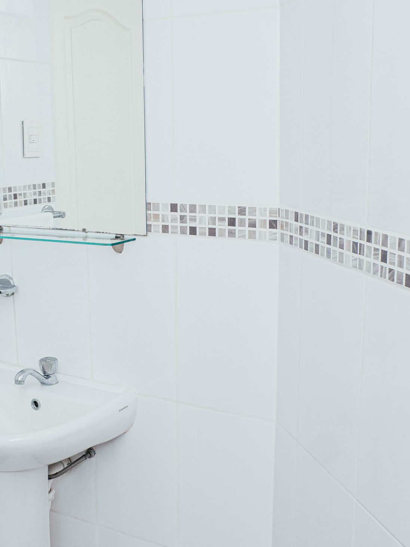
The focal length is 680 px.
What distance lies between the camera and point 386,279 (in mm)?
1133

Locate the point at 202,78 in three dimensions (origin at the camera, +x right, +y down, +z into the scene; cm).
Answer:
(-1, -45, 156)

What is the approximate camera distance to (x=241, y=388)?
1.67 metres

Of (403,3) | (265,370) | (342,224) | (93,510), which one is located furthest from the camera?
(93,510)

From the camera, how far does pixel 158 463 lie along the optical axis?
1.81 metres

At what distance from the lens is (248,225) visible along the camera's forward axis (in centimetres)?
159

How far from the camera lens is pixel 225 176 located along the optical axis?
1593 millimetres

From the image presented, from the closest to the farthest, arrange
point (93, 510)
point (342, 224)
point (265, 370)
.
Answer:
point (342, 224) < point (265, 370) < point (93, 510)

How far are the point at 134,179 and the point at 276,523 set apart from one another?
0.91 meters

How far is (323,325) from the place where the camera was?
4.49 ft

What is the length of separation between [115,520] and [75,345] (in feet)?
1.68

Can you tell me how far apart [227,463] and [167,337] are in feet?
1.15

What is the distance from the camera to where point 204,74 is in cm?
156

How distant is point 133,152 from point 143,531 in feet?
3.39

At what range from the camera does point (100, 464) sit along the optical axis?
6.19 ft

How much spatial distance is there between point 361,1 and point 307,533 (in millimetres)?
1072

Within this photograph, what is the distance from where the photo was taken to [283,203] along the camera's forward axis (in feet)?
5.06

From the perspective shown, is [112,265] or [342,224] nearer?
[342,224]

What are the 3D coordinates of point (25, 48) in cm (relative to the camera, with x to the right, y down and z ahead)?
(-48, -60, 176)

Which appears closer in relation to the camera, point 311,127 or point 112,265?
point 311,127

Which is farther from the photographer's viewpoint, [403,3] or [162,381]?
[162,381]

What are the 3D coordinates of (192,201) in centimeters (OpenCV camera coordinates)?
(-3, -17, 163)

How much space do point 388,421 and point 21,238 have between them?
1.06 meters
